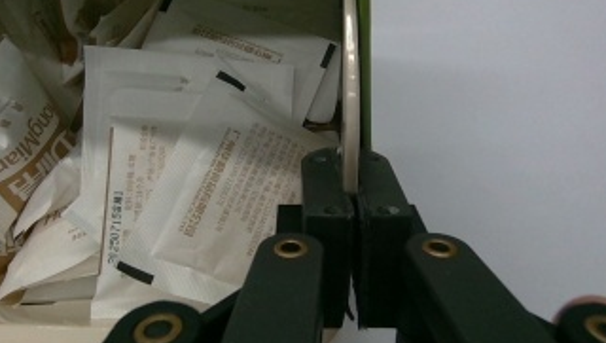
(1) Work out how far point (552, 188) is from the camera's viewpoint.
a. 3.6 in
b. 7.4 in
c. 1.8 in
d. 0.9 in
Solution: b
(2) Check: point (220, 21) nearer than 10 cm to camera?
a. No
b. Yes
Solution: a
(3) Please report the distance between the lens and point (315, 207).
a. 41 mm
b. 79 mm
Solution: b
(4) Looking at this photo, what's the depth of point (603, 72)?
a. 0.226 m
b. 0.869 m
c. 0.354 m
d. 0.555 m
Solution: a
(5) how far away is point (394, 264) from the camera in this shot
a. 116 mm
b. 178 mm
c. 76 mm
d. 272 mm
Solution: c
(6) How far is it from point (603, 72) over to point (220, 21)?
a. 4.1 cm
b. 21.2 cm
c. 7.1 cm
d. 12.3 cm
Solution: b
